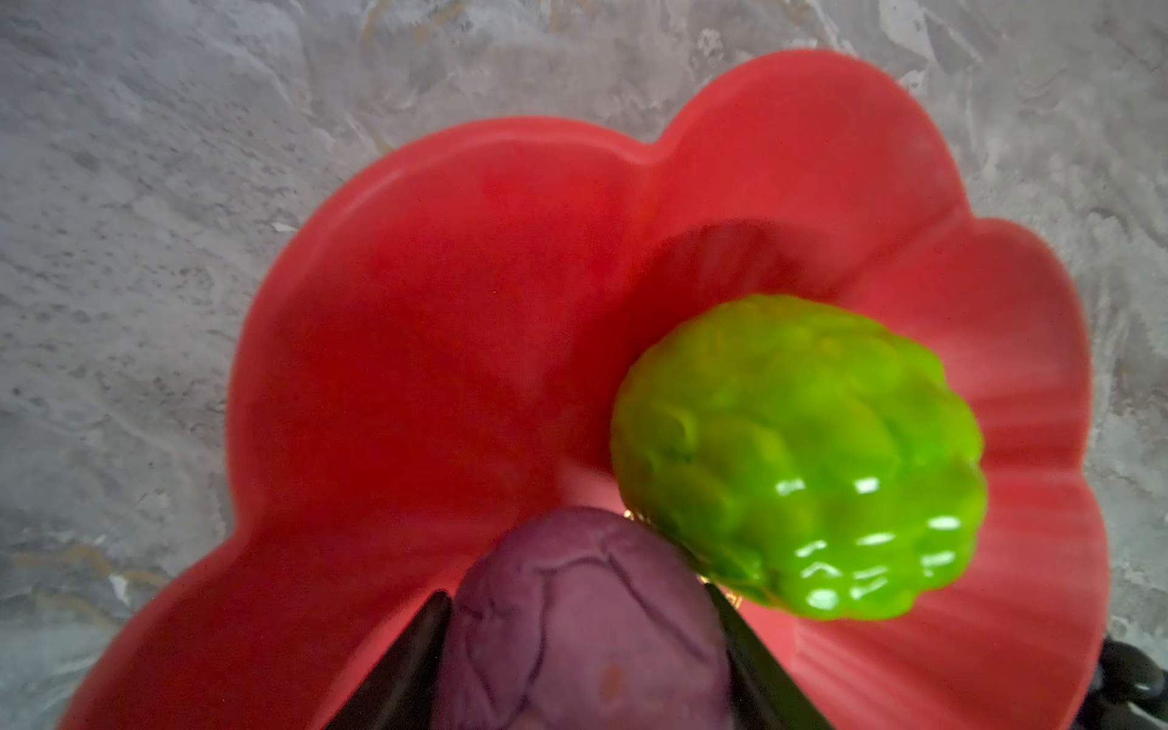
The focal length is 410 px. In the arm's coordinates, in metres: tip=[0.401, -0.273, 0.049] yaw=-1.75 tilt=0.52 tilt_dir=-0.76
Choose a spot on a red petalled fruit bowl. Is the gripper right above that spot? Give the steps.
Red petalled fruit bowl: at (460, 308)
Spot straight below the gripper: (534, 547)
Offset right in the image ≈ -0.024 m
Offset up in the image ≈ 0.064 m
Image right, in the arm's axes = (cos(yaw), sin(yaw)) = (cos(-1.75), sin(-1.75)) = (-0.178, -0.984)
Image up, in the arm's axes = (-sin(yaw), cos(yaw)) = (0.984, -0.178)
Move = offset right × image right + offset up × image up = -0.024 × (-0.178, -0.984) + 0.064 × (0.984, -0.178) = (0.067, 0.012) m
New position = tip + move = (0.401, -0.273) + (0.067, 0.012) = (0.468, -0.261) m
Distance to move = √(0.067² + 0.012²) = 0.068 m
Lined up (within 0.02 m)? 0.068 ≥ 0.02, so no
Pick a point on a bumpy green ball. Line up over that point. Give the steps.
Bumpy green ball: at (797, 437)
Spot straight below the gripper: (534, 547)
Offset right in the image ≈ 0.032 m
Offset up in the image ≈ 0.041 m
Image right, in the arm's axes = (cos(yaw), sin(yaw)) = (cos(-1.75), sin(-1.75)) = (-0.178, -0.984)
Image up, in the arm's axes = (-sin(yaw), cos(yaw)) = (0.984, -0.178)
Move = offset right × image right + offset up × image up = 0.032 × (-0.178, -0.984) + 0.041 × (0.984, -0.178) = (0.035, -0.039) m
New position = tip + move = (0.401, -0.273) + (0.035, -0.039) = (0.436, -0.312) m
Distance to move = √(0.035² + (-0.039)²) = 0.052 m
Lined up to begin with (within 0.02 m)? 0.052 ≥ 0.02, so no
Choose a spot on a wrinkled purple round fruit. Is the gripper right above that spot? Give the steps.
Wrinkled purple round fruit: at (586, 640)
Spot straight below the gripper: (534, 547)
Offset right in the image ≈ -0.005 m (measured parallel to the ground, though from here the point appears right of the landing spot)
Offset up in the image ≈ 0.012 m (measured parallel to the ground, though from here the point appears below the landing spot)
Image right, in the arm's axes = (cos(yaw), sin(yaw)) = (cos(-1.75), sin(-1.75)) = (-0.178, -0.984)
Image up, in the arm's axes = (-sin(yaw), cos(yaw)) = (0.984, -0.178)
Move = offset right × image right + offset up × image up = -0.005 × (-0.178, -0.984) + 0.012 × (0.984, -0.178) = (0.013, 0.003) m
New position = tip + move = (0.401, -0.273) + (0.013, 0.003) = (0.414, -0.270) m
Distance to move = √(0.013² + 0.003²) = 0.013 m
Lined up (within 0.02 m)? 0.013 < 0.02, so yes
